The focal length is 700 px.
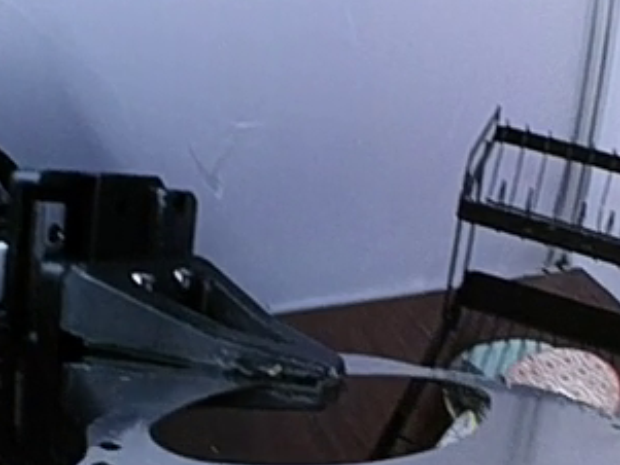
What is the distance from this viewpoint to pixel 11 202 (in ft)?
0.652

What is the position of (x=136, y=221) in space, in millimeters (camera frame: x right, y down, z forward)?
(-57, -4, 227)

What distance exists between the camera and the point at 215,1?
27.74 inches

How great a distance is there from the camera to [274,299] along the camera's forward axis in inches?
35.57

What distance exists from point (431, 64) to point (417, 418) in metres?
0.416

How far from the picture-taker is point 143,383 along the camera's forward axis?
0.609 feet

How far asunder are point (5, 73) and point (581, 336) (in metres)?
0.687

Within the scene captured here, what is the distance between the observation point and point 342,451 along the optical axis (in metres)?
0.620

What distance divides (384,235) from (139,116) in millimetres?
356

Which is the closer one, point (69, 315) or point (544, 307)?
point (69, 315)

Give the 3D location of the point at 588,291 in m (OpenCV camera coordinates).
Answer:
(0.384, 0.074, 0.914)

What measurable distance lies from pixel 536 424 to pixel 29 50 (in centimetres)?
63.6

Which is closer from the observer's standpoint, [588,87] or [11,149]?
[11,149]

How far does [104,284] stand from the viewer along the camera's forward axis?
7.41 inches

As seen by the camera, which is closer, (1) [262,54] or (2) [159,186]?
(2) [159,186]

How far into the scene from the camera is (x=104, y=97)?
709 mm

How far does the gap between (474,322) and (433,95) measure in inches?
10.82

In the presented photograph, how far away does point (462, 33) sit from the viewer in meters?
0.817

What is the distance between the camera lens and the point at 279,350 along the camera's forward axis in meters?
0.189

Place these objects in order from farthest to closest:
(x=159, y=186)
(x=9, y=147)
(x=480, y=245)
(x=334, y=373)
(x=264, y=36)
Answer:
(x=480, y=245)
(x=264, y=36)
(x=9, y=147)
(x=159, y=186)
(x=334, y=373)

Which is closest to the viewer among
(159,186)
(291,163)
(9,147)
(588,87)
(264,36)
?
(159,186)

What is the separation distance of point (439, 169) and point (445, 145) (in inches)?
1.33

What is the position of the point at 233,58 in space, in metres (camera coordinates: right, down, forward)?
(-0.079, -0.189, 0.741)
